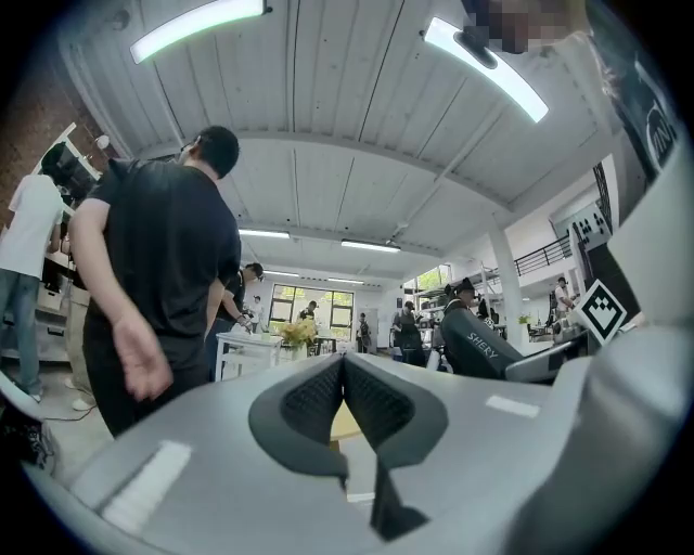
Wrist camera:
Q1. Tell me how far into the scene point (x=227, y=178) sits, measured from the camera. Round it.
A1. 2.0 metres

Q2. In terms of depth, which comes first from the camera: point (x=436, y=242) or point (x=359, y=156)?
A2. point (x=359, y=156)

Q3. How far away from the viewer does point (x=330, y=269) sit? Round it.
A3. 5.4 metres

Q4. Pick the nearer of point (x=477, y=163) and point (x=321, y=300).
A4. point (x=477, y=163)

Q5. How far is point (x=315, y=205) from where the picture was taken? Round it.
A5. 2.7 metres

